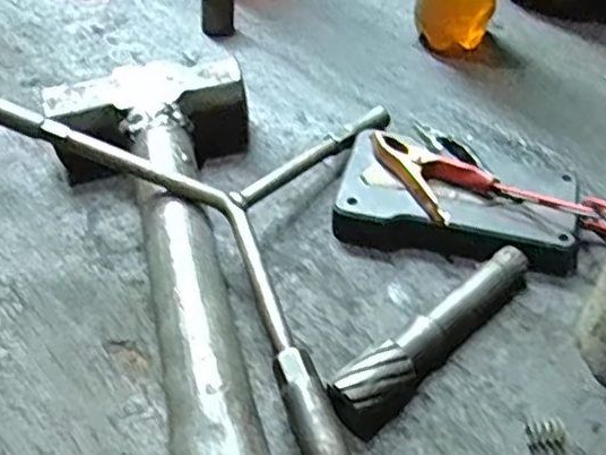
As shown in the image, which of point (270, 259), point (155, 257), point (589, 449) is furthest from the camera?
point (270, 259)

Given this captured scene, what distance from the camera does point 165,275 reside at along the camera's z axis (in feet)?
1.024

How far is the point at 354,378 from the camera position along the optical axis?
0.289 m

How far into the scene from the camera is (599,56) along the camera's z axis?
1.622 feet

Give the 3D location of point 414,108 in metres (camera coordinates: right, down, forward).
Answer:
(0.070, -0.075, 0.451)

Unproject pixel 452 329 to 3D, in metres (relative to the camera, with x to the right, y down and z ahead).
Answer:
(0.066, 0.045, 0.316)

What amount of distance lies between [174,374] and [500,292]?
150 millimetres

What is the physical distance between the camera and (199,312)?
29.6 centimetres

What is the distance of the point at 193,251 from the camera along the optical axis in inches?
12.50

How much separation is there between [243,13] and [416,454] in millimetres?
353

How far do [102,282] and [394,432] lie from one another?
160 mm

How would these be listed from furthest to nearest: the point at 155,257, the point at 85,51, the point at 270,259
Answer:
the point at 85,51 > the point at 270,259 > the point at 155,257

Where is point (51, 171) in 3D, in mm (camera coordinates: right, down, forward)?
(-146, -33, 416)

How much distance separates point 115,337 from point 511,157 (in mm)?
241

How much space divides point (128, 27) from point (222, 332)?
12.05 inches

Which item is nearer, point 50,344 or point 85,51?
point 50,344

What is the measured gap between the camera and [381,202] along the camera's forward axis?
360 mm

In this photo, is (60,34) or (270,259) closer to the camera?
(270,259)

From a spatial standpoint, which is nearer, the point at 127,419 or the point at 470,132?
the point at 127,419

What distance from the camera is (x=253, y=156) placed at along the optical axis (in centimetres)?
41.8

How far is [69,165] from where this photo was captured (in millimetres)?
410

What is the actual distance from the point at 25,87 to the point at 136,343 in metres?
0.243

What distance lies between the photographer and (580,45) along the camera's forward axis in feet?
1.649
